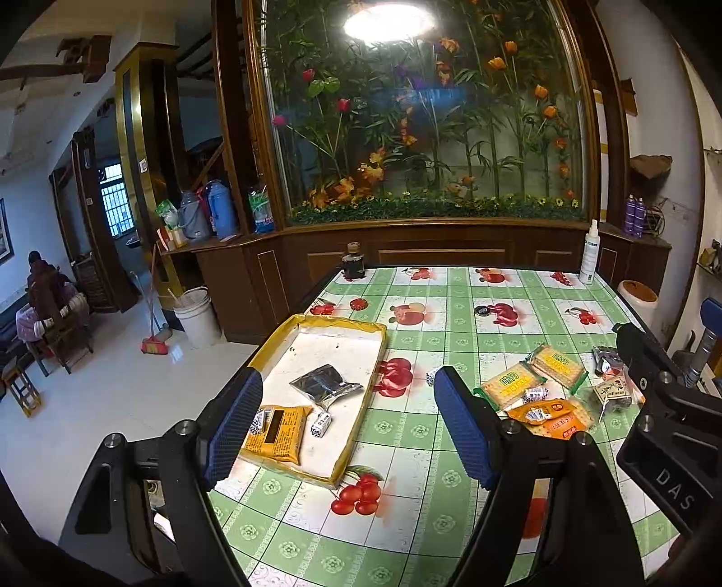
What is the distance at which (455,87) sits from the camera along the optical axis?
1001 millimetres

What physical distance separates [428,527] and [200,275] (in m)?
2.27

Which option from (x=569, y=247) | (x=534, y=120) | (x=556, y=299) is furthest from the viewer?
(x=569, y=247)

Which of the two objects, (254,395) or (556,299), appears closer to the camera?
(254,395)

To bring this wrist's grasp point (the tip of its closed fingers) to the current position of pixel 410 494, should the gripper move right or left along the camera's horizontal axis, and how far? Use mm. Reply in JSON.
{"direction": "right", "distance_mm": 71}

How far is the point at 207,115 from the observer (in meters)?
3.25

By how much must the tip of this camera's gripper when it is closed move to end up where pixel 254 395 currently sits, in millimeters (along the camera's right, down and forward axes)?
(-37, 5, -29)

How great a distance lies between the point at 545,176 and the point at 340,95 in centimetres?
116.5

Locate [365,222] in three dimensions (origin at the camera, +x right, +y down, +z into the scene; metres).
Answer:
(0.097, -0.382, 1.407)

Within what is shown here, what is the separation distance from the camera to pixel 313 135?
133.1 centimetres

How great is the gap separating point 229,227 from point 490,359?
1656 millimetres

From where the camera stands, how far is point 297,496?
0.26 m

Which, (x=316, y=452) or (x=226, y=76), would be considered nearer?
(x=316, y=452)

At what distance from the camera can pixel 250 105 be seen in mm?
1285

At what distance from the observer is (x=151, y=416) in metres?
1.29

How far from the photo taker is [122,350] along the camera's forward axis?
199.3 cm

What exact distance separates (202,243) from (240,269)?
37.0 cm

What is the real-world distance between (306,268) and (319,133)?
785 millimetres

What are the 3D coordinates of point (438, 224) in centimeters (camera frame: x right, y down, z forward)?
(45.7, -35.8, 130.1)

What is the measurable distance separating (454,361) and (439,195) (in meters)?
1.14

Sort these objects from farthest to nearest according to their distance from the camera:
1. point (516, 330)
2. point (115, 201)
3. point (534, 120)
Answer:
point (115, 201) → point (534, 120) → point (516, 330)

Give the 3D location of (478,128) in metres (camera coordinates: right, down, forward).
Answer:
(0.658, -0.840, 1.097)

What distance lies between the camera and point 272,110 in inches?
50.88

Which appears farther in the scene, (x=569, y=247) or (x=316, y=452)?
(x=569, y=247)

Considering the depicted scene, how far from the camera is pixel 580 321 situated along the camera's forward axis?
43.2 cm

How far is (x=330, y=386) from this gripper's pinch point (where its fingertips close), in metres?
0.27

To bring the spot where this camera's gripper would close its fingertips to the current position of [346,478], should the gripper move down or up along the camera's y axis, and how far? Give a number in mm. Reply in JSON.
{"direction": "down", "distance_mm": 180}
